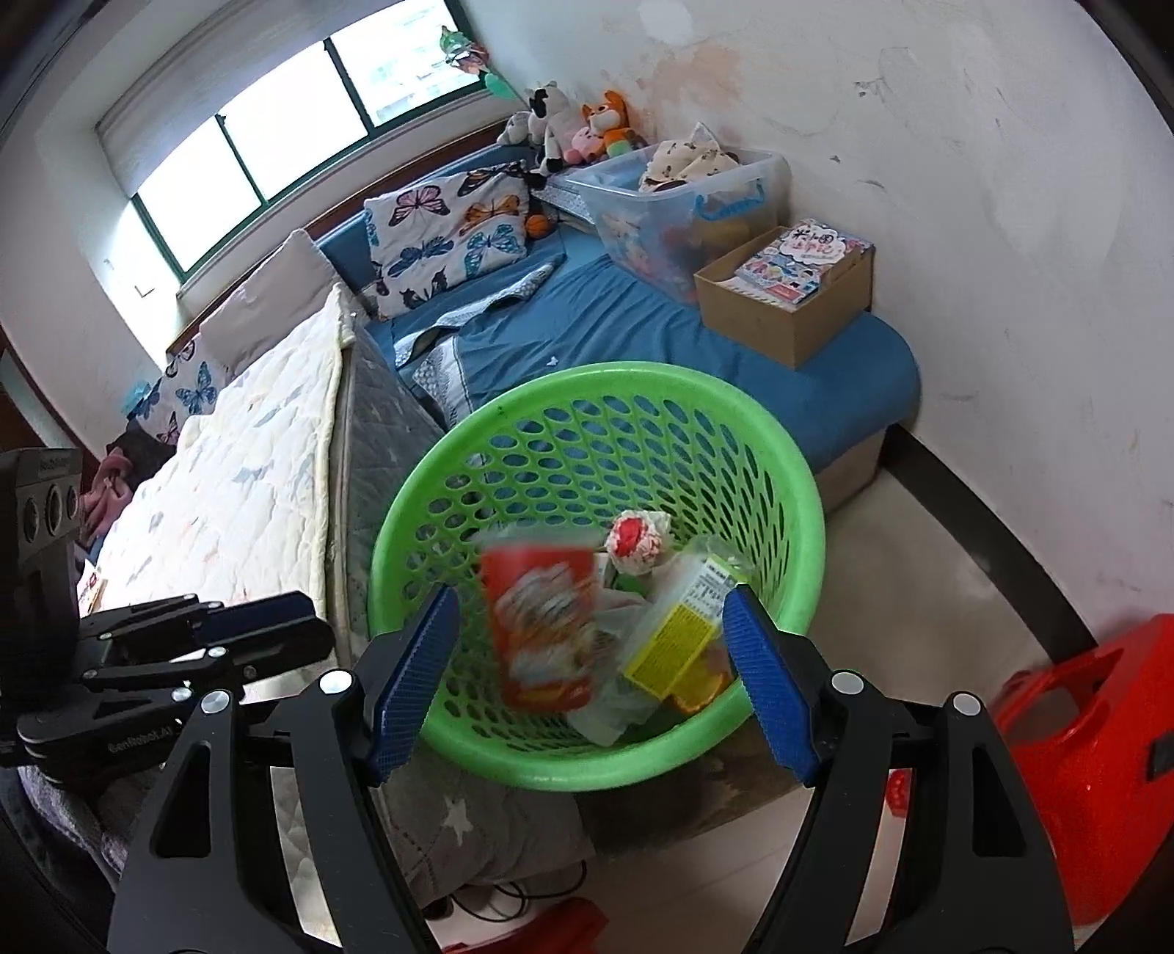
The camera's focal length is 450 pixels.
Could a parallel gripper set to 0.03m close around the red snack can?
nope

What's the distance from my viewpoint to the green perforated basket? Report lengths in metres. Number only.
0.364

